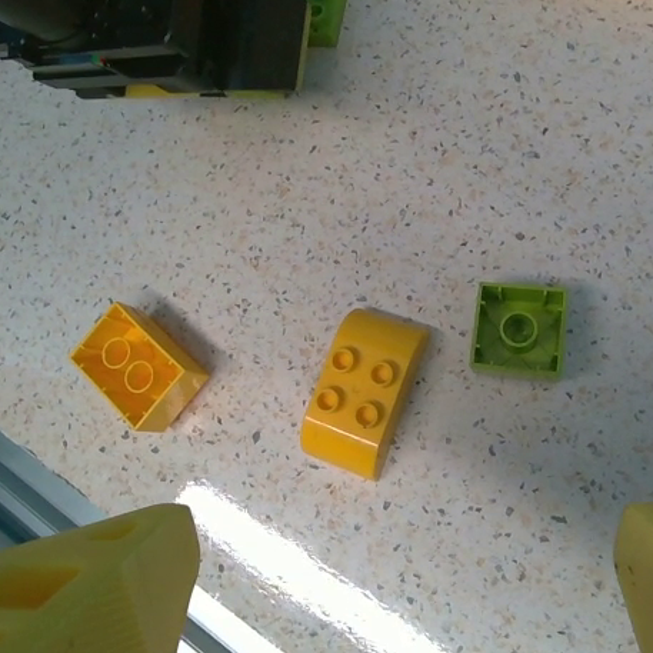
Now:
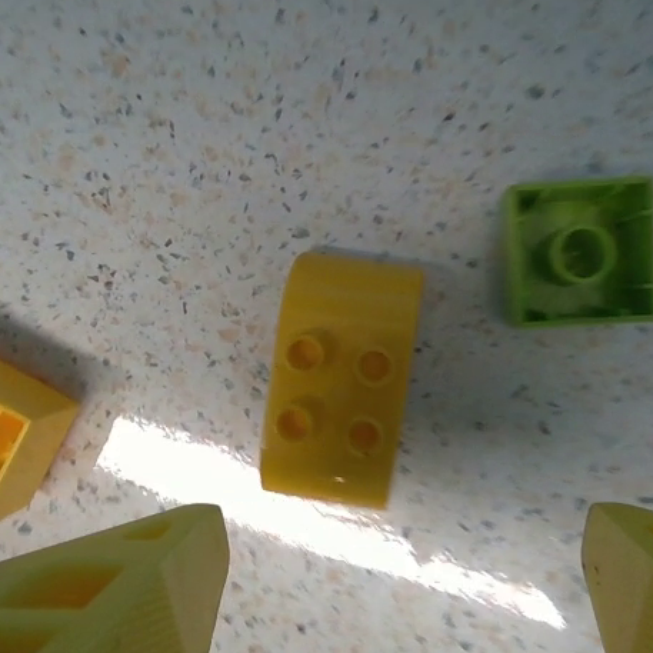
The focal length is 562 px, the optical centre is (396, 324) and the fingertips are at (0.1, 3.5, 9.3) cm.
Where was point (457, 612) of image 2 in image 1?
[409, 572]
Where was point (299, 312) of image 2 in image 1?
[345, 337]
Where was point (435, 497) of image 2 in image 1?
[409, 484]
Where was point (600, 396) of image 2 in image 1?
[534, 436]
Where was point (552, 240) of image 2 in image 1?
[502, 319]
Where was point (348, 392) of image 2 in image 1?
[362, 387]
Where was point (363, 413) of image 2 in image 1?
[369, 401]
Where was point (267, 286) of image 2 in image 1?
[334, 326]
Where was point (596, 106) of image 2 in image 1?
[557, 249]
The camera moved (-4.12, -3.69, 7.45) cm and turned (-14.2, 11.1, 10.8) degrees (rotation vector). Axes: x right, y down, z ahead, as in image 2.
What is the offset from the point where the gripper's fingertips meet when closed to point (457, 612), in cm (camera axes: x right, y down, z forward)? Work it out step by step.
In image 1: (409, 572)
Lens distortion: small
With the camera's turn undone = (409, 572) rotated by (14.2, -11.1, -10.8) degrees = (333, 424)
Shift in y = 424 − 612 = -188 px
Pixels from centre = 424 − 324 = 100 px
Depth = (focal length × move down − pixels from centre × move ahead) / shift = (562 × (-3.69) − 100 × 7.45) / (-188) = (-2073.78 − 745) / (-188) = -2818.78 / (-188) = 15.0 cm
Right of the camera = (x − centre x) × depth / focal length = (457 − 396) × 15.0 / 562 = 1.6 cm
Down from the camera = (y − centre y) × depth / focal length = (612 − 324) × 15.0 / 562 = 7.7 cm
From the fingertips = (right, down, depth) − fingertips = (1.6, 7.7, 15.0) − (0.1, 3.5, 9.3) = (1.5, 4.2, 5.7) cm
Would closing now pinch that exact spot? no
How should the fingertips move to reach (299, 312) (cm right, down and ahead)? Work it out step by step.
In image 1: (345, 337)
Lens distortion: small
With the camera's turn undone = (345, 337) rotated by (14.2, -11.1, -10.8) degrees = (219, 215)
Shift in y = 215 − 312 = -97 px
Pixels from centre = 215 − 324 = -109 px
Depth = (focal length × move down − pixels from centre × move ahead) / shift = (562 × (-3.69) − (-109) × 7.45) / (-97) = (-2073.78 − (-812.05)) / (-97) = -1261.73 / (-97) = 13.0 cm
Right of the camera = (x − centre x) × depth / focal length = (299 − 396) × 13.0 / 562 = -2.2 cm
Down from the camera = (y − centre y) × depth / focal length = (312 − 324) × 13.0 / 562 = -0.3 cm
From the fingertips = (right, down, depth) − fingertips = (-2.2, -0.3, 13.0) − (0.1, 3.5, 9.3) = (-2.3, -3.8, 3.7) cm
Would closing now pinch that exact spot? no
